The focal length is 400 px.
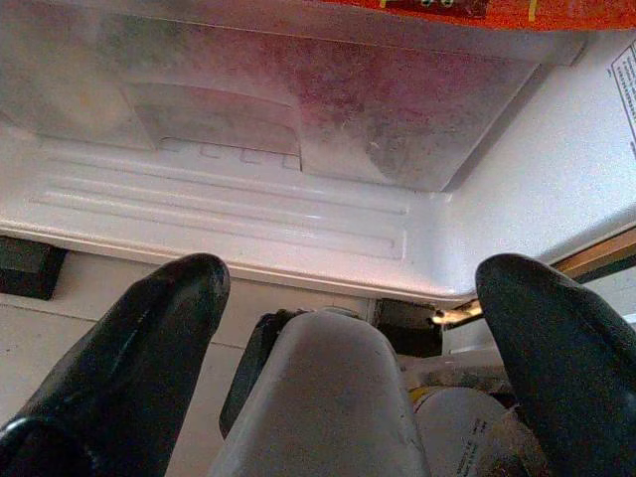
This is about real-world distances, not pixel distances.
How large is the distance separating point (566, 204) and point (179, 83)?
1.010 ft

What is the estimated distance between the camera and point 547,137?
10.90 inches

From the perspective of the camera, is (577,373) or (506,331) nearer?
(577,373)

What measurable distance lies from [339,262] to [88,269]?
1.094 ft

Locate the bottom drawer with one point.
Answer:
[328, 109]

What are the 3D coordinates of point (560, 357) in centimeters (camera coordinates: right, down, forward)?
(4.3, 2.2, 7.3)

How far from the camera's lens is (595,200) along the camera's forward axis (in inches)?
8.95

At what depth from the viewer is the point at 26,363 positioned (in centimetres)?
49.2

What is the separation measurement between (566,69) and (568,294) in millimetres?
240

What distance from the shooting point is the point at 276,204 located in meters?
0.452

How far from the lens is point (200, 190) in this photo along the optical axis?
0.456 metres

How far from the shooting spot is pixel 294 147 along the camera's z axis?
418 millimetres

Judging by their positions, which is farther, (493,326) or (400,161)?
(400,161)

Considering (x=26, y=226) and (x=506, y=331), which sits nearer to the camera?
(x=506, y=331)

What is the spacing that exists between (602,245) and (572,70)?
0.358ft

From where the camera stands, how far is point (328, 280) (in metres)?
0.438

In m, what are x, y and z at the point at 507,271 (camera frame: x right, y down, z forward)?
(0.042, 0.009, 0.092)

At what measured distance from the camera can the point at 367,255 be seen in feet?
1.436
